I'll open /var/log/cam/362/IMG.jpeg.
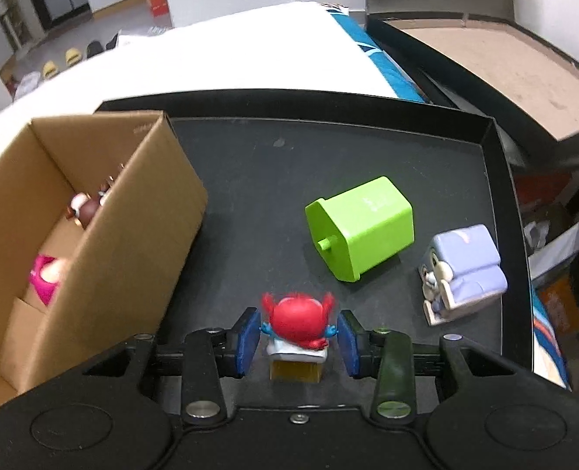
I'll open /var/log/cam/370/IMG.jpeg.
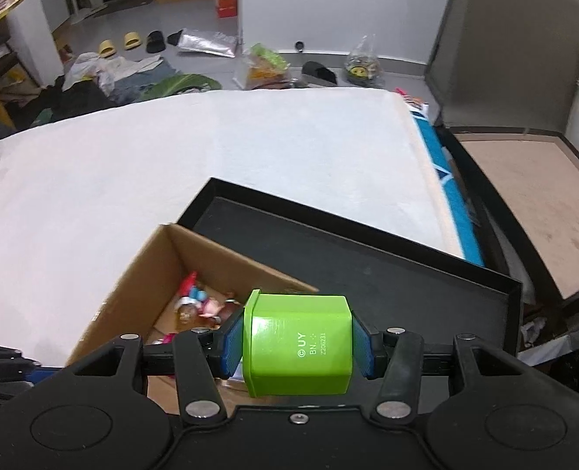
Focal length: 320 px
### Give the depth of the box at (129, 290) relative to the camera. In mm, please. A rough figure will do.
Approximately 258 millimeters

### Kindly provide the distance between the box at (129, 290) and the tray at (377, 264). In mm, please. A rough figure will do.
Approximately 268 millimeters

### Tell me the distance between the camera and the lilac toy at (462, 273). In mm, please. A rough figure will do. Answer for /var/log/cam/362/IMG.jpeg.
Approximately 162 millimeters

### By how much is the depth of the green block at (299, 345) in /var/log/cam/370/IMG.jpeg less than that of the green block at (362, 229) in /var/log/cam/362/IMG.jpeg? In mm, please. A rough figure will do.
50 millimeters

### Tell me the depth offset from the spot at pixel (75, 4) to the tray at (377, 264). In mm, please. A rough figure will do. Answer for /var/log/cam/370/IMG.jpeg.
Approximately -1528 millimeters

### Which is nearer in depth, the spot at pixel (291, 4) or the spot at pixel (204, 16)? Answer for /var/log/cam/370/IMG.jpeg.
The spot at pixel (291, 4)

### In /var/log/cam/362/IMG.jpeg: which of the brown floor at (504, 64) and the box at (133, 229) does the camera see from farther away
The brown floor

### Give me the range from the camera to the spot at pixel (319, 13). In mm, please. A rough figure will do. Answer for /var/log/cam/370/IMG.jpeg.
Approximately 1174 millimeters

